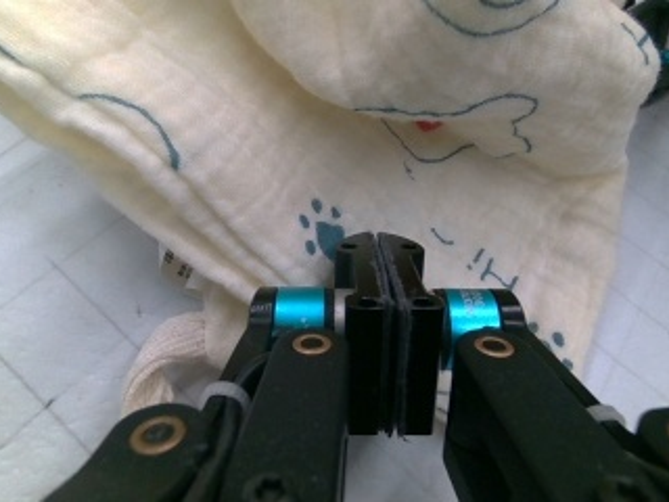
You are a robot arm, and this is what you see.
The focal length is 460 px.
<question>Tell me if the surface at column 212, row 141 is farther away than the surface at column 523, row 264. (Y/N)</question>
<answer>N</answer>
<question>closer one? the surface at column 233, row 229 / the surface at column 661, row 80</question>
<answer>The surface at column 233, row 229</answer>
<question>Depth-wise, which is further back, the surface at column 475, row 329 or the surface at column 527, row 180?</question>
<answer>The surface at column 527, row 180</answer>
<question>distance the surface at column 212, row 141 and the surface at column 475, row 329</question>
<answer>About 0.059 m</answer>
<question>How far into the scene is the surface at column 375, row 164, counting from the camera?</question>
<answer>About 0.113 m</answer>
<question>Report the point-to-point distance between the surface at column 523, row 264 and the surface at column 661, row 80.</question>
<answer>About 0.077 m</answer>
